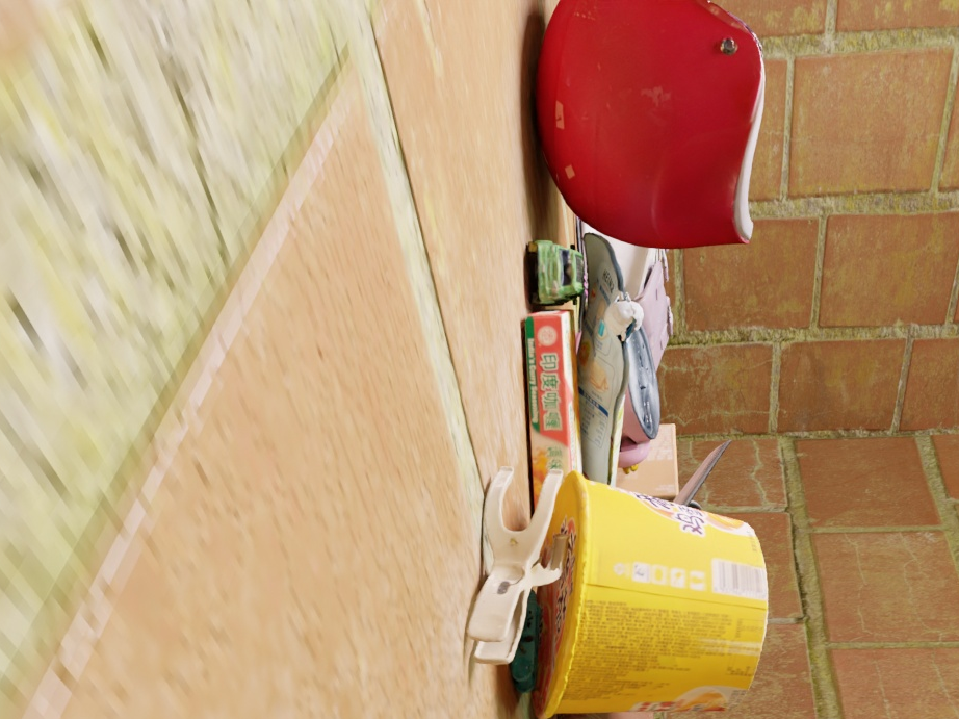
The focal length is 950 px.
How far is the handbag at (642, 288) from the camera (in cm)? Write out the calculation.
Edges: (575, 218), (661, 359)
True size ≈ 18.5 cm
Size in the image = √((661 - 575)² + (359 - 218)²) = 165 px
Distance = focal length · true size / size in the image = 950 · 18.5 / 165 = 106.5 cm
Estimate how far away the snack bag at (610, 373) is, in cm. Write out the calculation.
Edges: (595, 232), (611, 485)
True size ≈ 18.2 cm
Size in the image = √((611 - 595)² + (485 - 232)²) = 254 px
Distance = focal length · true size / size in the image = 950 · 18.2 / 254 = 68.1 cm
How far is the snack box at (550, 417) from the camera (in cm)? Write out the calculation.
Edges: (527, 316), (537, 502)
True size ≈ 12.4 cm
Size in the image = √((537 - 527)² + (502 - 316)²) = 186 px
Distance = focal length · true size / size in the image = 950 · 12.4 / 186 = 63.3 cm
